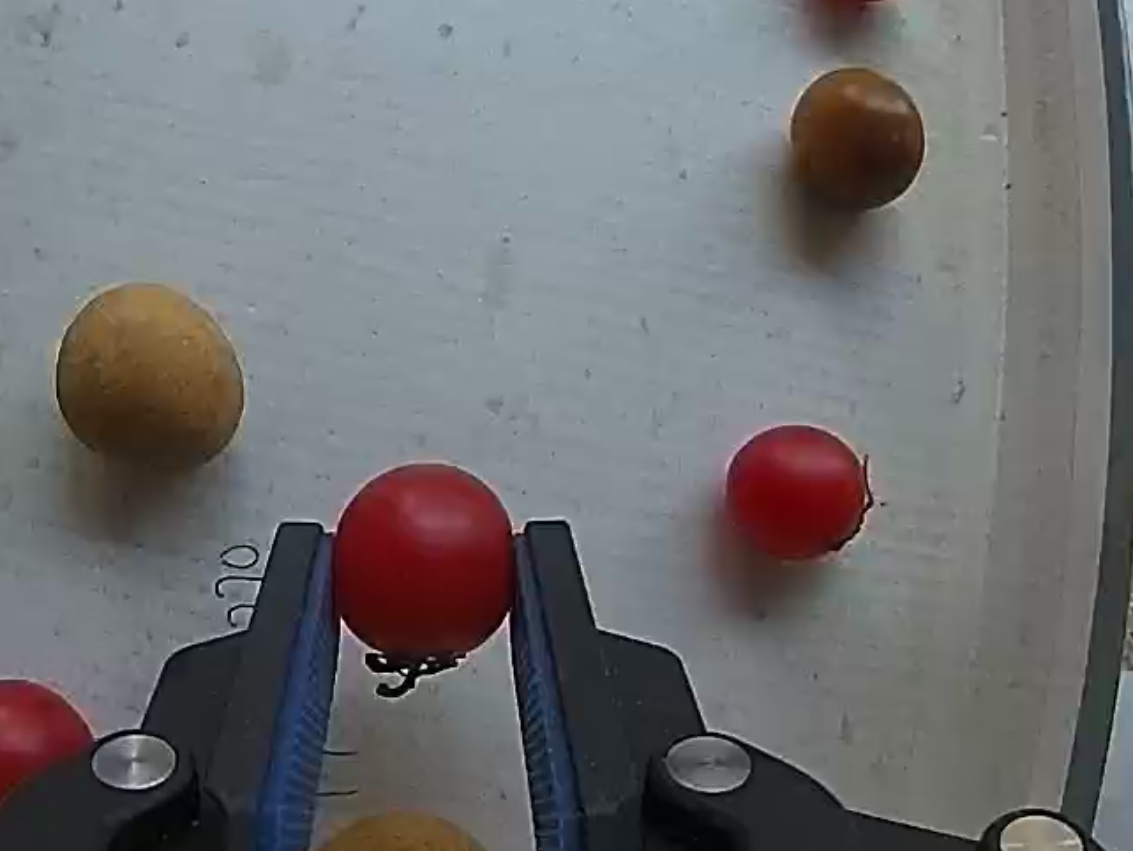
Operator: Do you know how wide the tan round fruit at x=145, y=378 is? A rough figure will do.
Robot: approximately 25 millimetres
